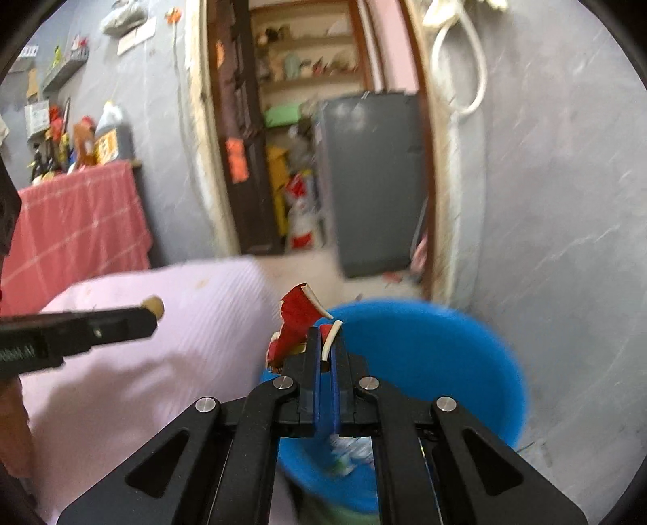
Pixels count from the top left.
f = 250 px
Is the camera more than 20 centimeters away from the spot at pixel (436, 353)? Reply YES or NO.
YES
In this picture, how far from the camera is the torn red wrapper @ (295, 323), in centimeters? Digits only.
12.5
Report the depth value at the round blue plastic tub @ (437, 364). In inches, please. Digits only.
12.3
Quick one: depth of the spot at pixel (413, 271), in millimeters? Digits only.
1147
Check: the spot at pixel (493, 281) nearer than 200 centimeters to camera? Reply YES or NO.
YES
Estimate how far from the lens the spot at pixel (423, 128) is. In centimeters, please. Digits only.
68.9
